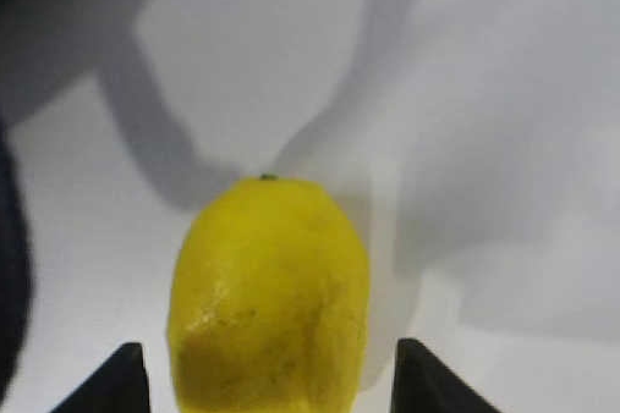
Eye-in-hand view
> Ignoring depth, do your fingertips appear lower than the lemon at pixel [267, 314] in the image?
Yes.
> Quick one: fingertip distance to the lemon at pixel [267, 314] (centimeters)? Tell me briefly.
The straight-line distance between the gripper tips and the lemon at pixel [267, 314] is 1.7cm.
